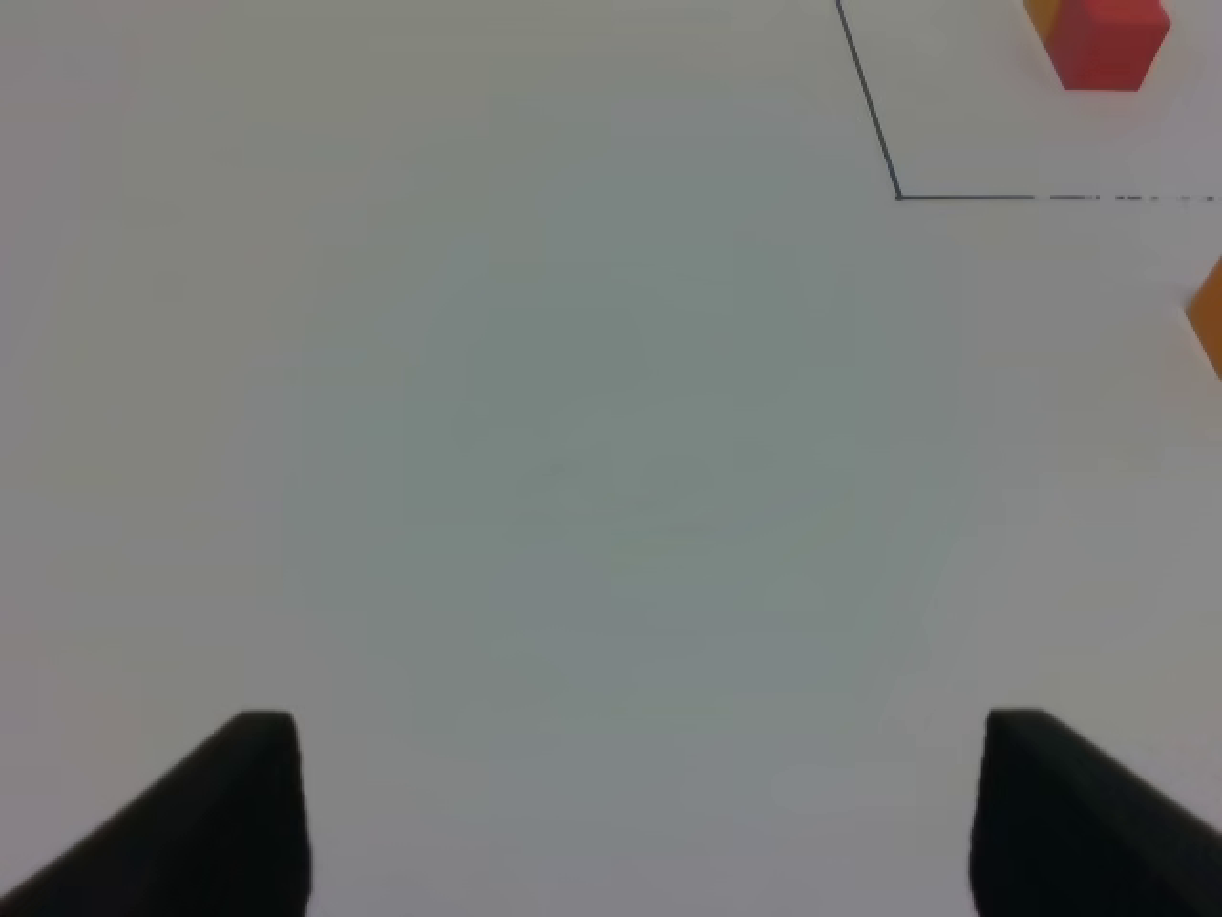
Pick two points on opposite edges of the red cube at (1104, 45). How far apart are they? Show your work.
True size: about 5.7 cm
Edge pixels: (1047, 45), (1159, 45)
Size in the image = 1159 - 1047 = 112 px
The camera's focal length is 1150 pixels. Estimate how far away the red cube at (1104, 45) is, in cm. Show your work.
Depth = focal length * true size / size in the image = 1150 * 5.7 / 112 = 58.5 cm
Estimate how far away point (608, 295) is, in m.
0.487
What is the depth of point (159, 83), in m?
0.551
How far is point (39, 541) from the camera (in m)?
0.389
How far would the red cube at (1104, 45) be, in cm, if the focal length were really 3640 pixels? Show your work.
Depth = focal length * true size / size in the image = 3640 * 5.7 / 112 = 185.2 cm
